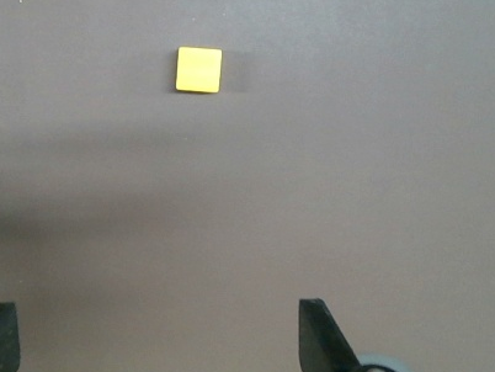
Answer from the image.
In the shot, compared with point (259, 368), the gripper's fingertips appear higher.
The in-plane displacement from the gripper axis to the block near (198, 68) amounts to 1 inch to the right and 4 inches up.
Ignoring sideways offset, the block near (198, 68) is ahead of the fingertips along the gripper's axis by 16 inches.
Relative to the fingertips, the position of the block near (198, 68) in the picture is higher.
